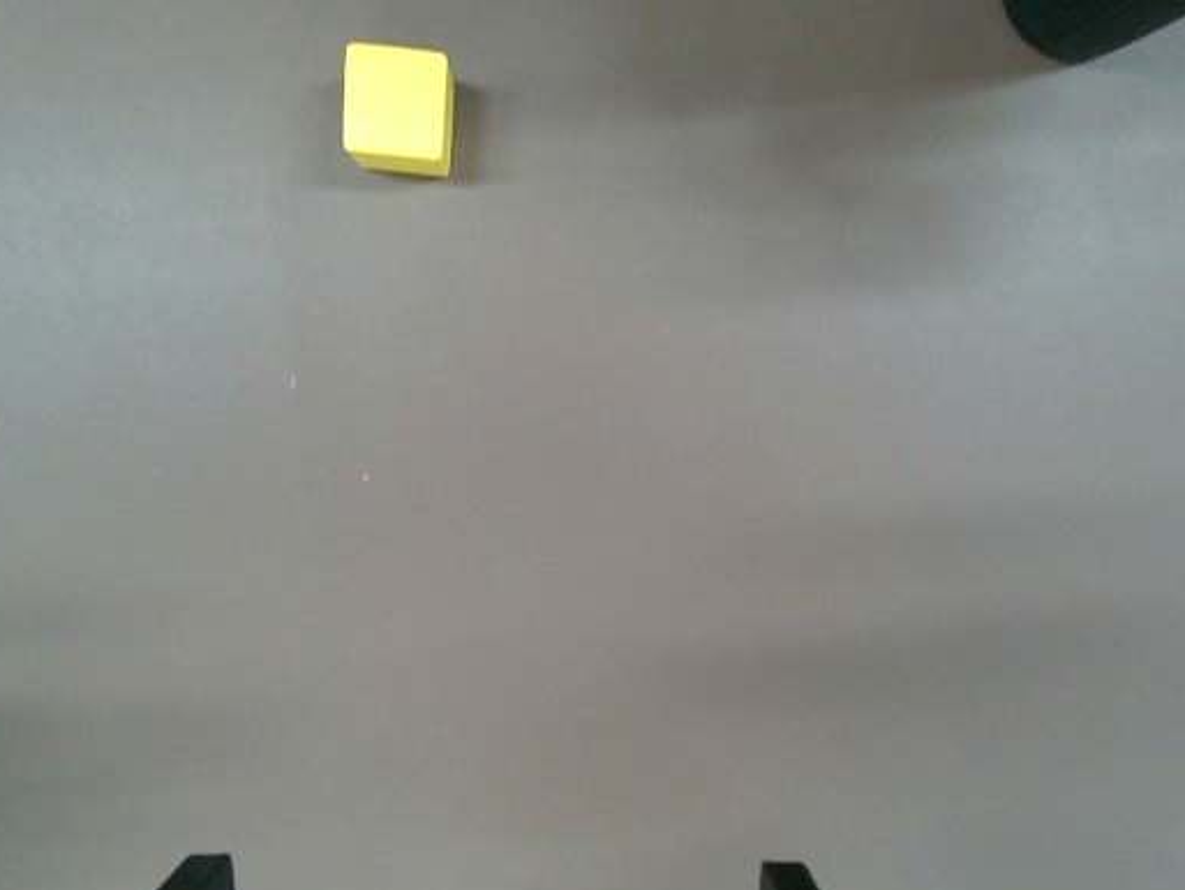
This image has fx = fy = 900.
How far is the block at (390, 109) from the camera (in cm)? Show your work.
Physical size ≈ 5.4 cm
Endpoints: (343, 107), (454, 112)
Apparent size = √((454 - 343)² + (112 - 107)²) = 111 px
Depth = focal length × physical size / apparent size = 900 × 5.4 / 111 = 43.8 cm
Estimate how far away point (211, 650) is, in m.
0.547
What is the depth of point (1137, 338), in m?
0.522
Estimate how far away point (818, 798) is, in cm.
58.6
